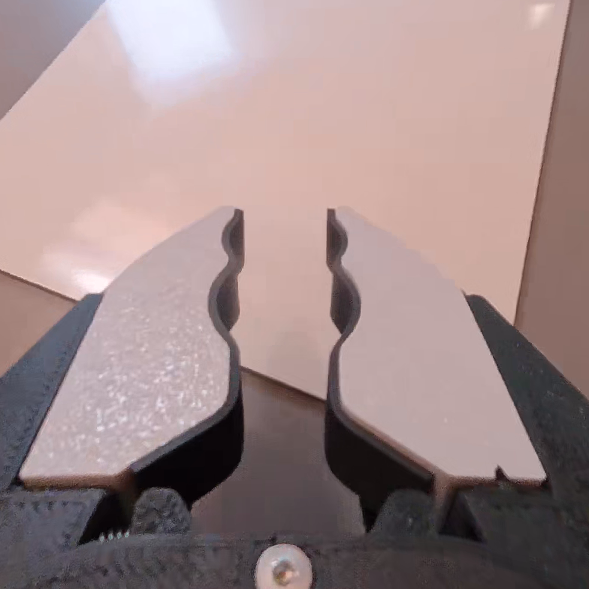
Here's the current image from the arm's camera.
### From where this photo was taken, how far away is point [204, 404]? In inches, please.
2.9

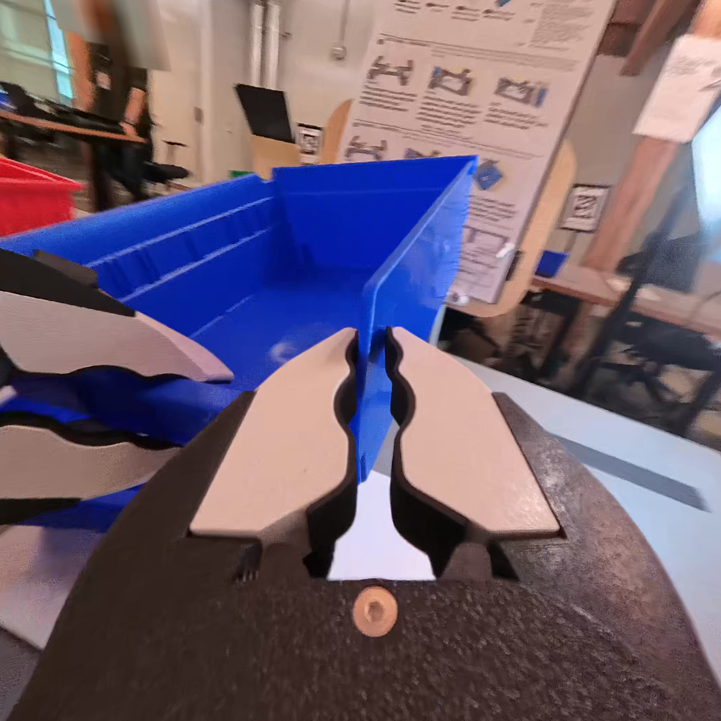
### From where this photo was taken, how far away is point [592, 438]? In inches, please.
20.9

